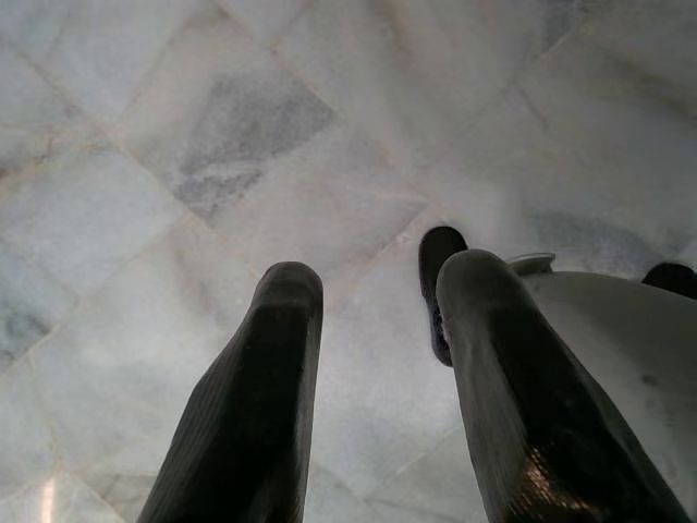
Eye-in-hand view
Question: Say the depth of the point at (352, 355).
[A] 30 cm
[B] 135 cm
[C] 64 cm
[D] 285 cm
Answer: C

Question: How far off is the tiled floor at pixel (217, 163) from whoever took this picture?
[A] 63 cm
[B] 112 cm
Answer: A

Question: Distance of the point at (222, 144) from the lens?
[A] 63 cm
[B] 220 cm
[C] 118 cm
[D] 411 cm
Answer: A

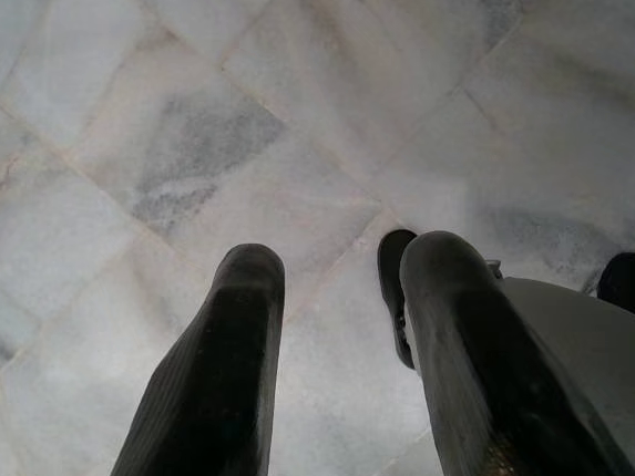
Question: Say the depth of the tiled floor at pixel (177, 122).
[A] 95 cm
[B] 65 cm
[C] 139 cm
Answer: B

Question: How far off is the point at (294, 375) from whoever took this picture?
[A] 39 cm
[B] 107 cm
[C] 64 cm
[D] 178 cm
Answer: C

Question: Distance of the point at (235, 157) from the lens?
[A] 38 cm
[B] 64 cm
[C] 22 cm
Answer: B

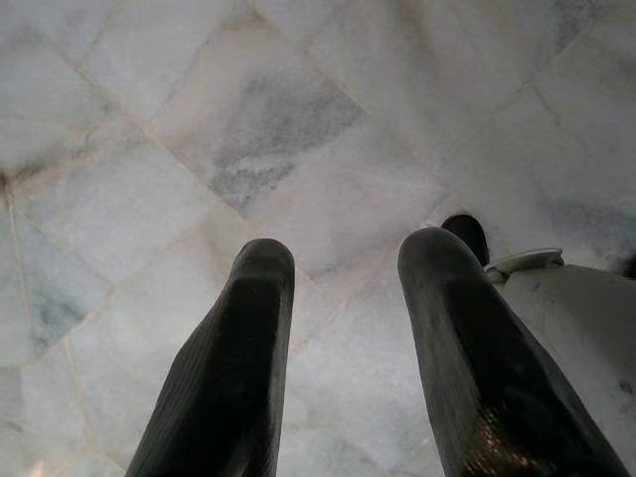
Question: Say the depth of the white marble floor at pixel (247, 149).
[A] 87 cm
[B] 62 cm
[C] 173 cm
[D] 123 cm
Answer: B

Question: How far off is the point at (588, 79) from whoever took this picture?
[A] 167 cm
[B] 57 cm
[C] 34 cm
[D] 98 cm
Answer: B

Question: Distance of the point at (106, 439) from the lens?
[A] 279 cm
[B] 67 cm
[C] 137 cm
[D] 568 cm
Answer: B

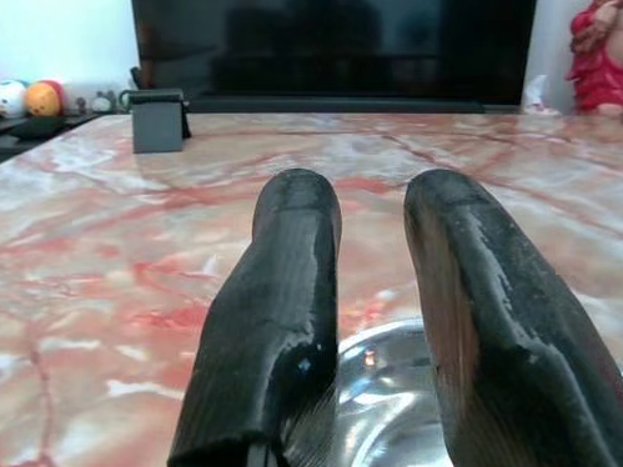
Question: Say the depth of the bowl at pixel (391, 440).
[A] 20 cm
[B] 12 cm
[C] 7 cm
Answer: A

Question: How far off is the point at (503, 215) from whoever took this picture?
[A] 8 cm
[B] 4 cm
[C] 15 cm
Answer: A

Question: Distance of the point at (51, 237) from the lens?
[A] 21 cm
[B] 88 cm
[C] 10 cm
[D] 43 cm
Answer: D

